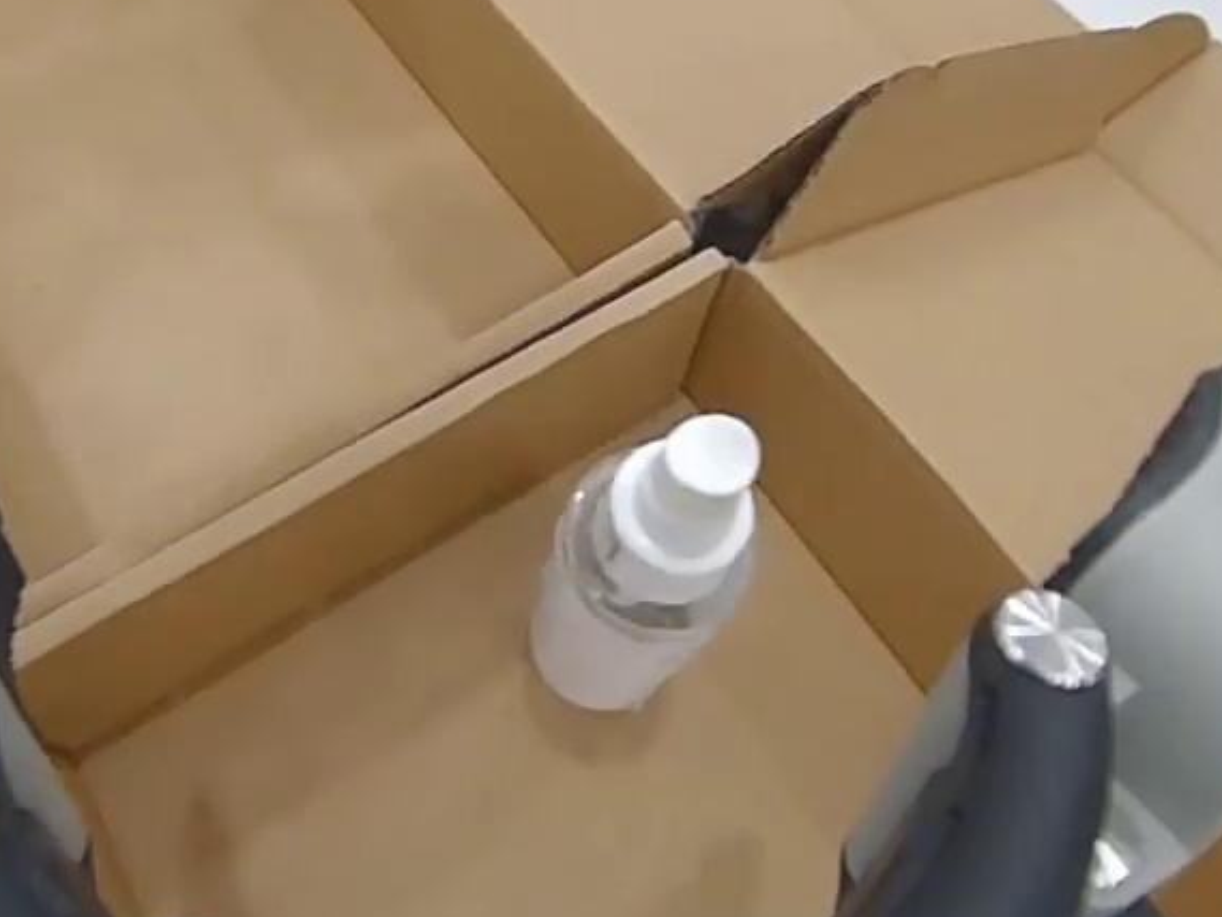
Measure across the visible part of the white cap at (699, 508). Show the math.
Physical span ≈ 2.6 cm
Edge pixels: (610, 506), (754, 510)
Apparent span = √((754 − 610)² + (510 − 506)²) = 144 px
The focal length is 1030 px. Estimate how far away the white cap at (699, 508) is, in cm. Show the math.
Distance = focal length × physical span ÷ apparent span = 1030 × 2.6 ÷ 144 = 18.6 cm
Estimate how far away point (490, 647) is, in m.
0.288
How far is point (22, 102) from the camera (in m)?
0.373
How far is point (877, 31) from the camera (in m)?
0.432
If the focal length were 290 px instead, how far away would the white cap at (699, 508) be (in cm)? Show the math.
Distance = focal length × physical span ÷ apparent span = 290 × 2.6 ÷ 144 = 5.2 cm
